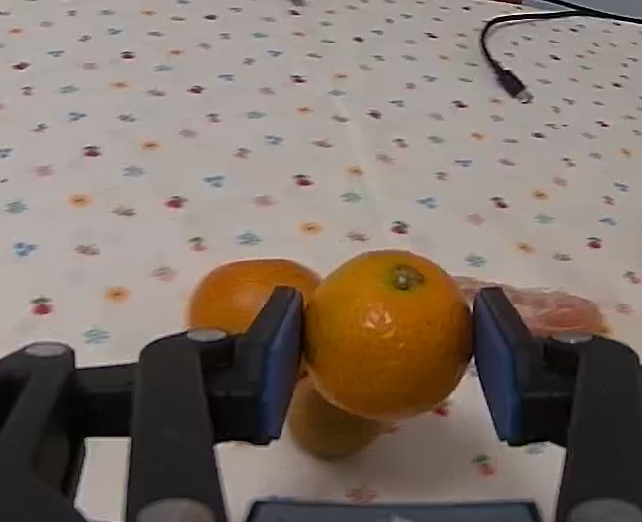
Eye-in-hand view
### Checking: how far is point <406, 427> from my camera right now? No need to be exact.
Roughly 22 centimeters.

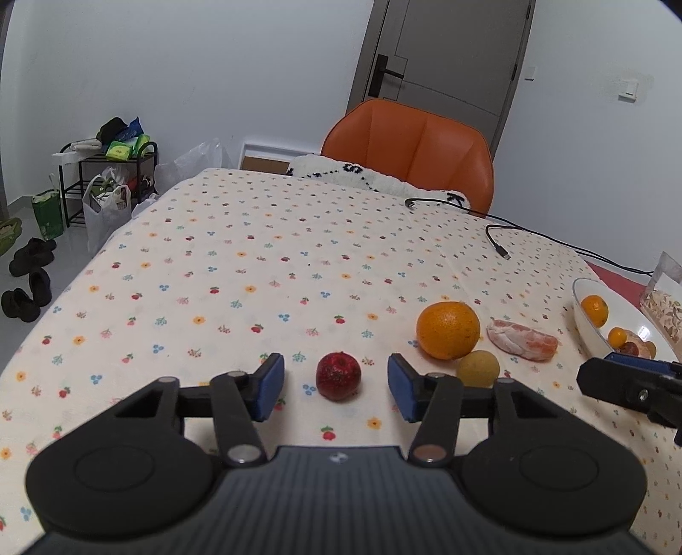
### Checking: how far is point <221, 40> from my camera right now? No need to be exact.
Roughly 117 centimeters.

